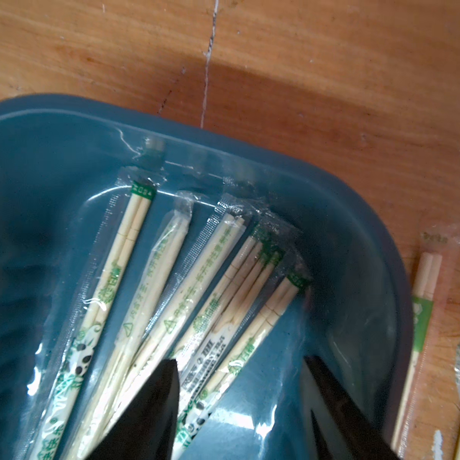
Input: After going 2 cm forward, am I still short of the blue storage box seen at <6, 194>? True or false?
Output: true
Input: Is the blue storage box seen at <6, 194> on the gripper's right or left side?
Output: My answer: left.
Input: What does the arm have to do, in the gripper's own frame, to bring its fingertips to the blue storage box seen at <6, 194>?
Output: Move 9.5 cm left, 5.2 cm up and 3.5 cm forward.
